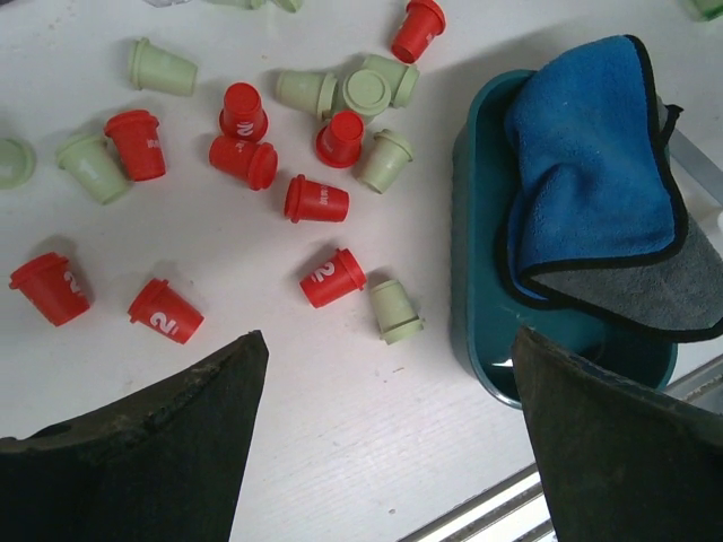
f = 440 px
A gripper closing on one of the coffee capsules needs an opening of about 1 inch.
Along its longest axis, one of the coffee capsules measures 2 inches.
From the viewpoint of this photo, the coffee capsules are 13 inches away.
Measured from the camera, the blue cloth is 12 inches away.
